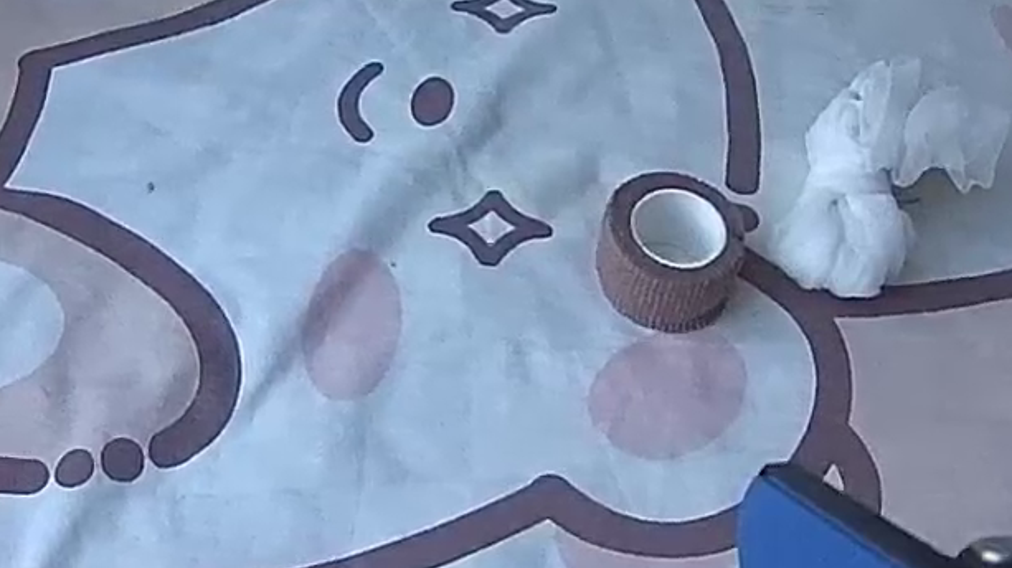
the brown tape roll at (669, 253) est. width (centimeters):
4.3
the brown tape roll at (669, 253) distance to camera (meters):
0.372
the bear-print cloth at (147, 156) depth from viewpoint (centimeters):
41.0
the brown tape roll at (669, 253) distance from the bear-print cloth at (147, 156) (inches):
6.8
